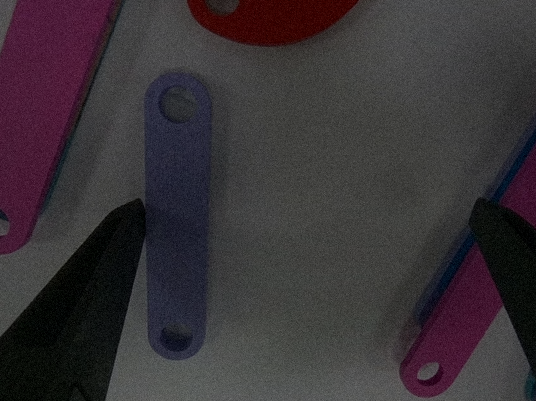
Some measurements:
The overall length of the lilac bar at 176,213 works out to 8.6 cm.
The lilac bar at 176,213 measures 1.8 cm across.
